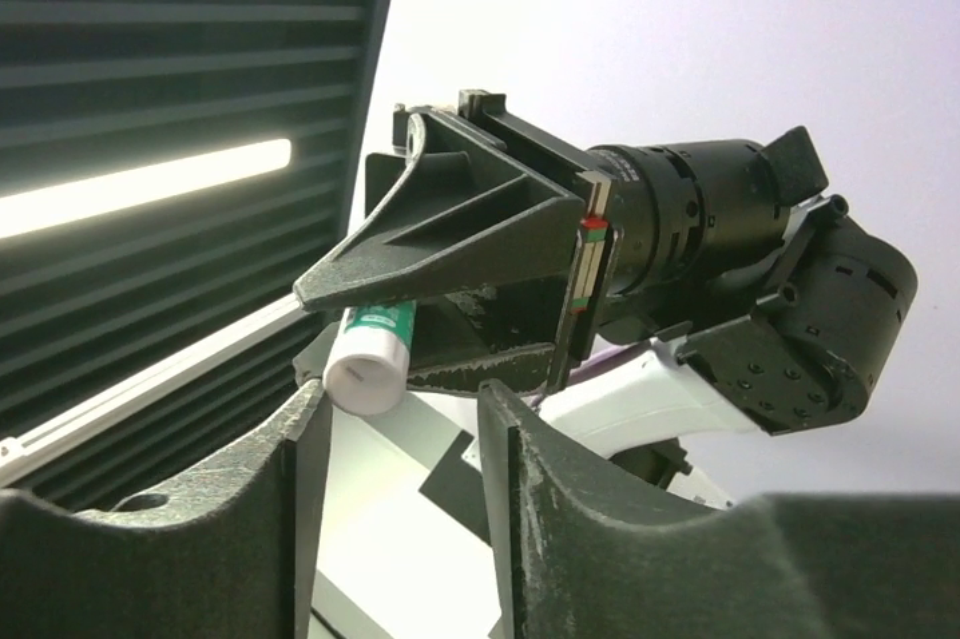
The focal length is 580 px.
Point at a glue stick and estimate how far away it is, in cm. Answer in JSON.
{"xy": [367, 366], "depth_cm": 13.4}
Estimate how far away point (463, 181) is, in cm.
20.3
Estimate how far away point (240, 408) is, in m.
3.423
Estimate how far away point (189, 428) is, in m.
3.197
